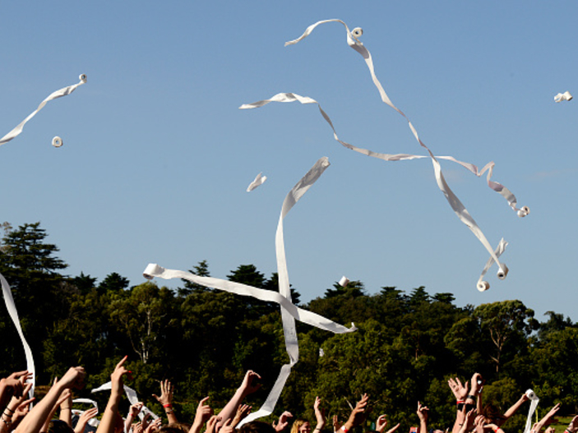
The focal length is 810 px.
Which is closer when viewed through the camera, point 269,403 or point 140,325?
point 269,403

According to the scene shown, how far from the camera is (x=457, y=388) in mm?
8691

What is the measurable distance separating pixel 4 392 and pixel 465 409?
5.07 meters

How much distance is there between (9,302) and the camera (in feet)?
24.8

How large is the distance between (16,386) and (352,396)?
59.6m

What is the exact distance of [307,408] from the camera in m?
63.1

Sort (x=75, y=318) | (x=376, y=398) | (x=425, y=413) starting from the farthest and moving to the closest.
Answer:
1. (x=75, y=318)
2. (x=376, y=398)
3. (x=425, y=413)

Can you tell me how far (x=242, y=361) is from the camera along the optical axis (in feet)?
253

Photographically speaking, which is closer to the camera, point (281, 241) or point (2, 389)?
point (2, 389)

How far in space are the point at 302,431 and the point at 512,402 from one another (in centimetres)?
6512

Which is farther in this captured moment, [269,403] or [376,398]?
[376,398]

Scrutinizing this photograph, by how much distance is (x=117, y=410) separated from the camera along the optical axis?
6.22 meters

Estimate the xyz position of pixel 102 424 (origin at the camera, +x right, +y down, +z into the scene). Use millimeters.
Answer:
(-1386, 1546, 6058)

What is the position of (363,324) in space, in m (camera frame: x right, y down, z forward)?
(6.10, 8.84, 66.10)

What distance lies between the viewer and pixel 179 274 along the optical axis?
6342 mm

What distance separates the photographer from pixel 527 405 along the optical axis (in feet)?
231

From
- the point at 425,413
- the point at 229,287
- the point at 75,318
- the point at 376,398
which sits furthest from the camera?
the point at 75,318

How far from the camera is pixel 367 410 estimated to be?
10.2 meters

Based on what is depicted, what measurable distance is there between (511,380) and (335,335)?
17.3 m

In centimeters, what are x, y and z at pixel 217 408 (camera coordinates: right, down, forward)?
(-599, 1612, 6816)

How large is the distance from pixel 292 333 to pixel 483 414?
4102 mm

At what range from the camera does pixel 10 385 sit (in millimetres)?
4760

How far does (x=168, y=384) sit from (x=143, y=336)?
219 ft
